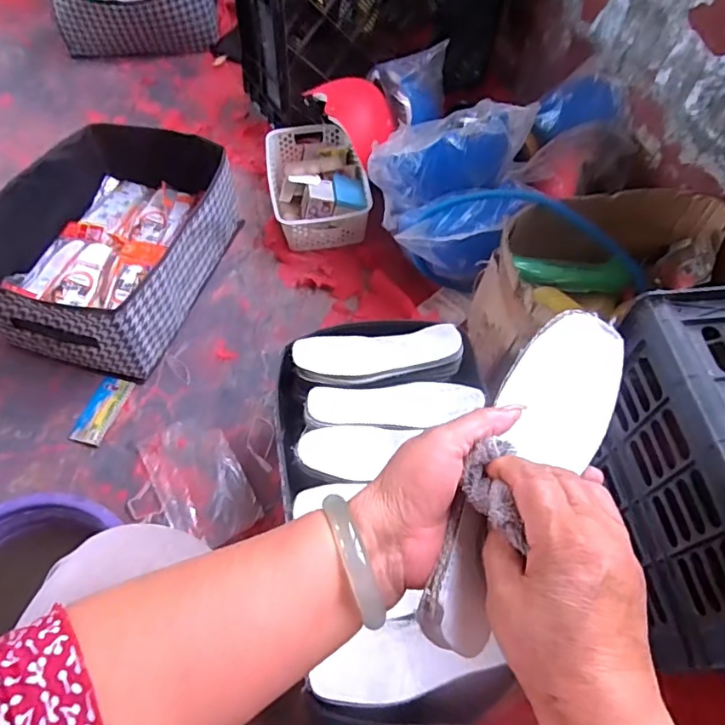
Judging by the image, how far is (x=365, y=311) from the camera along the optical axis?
3.342 feet

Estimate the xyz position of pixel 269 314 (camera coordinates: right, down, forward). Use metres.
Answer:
(-0.176, -0.091, 1.010)

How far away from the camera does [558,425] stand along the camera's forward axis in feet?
1.107

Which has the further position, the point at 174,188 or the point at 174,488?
the point at 174,188

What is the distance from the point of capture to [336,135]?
120.3 cm

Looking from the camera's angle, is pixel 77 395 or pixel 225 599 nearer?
pixel 225 599

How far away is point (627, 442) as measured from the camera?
50.1 centimetres

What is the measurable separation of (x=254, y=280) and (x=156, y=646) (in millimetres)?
861

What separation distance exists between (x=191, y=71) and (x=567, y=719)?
1686mm

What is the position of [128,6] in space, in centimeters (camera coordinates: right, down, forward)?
(-60.7, -92.5, 139.1)

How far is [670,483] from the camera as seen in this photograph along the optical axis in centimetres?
44.7

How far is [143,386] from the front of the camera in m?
0.924

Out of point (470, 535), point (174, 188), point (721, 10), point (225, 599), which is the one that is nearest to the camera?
point (225, 599)

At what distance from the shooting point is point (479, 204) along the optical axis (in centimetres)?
90.8

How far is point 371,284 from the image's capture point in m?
1.039

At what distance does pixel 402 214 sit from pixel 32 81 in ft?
3.746

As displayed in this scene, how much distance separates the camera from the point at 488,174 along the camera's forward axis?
897 millimetres

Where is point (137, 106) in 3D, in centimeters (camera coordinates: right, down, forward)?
(-58.9, -67.0, 140.2)

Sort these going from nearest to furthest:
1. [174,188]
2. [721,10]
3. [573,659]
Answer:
[573,659], [721,10], [174,188]

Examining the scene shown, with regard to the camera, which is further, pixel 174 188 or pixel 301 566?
pixel 174 188

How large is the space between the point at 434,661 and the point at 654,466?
29.2cm

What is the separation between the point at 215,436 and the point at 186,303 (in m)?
0.259

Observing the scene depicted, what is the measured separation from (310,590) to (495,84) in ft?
4.857
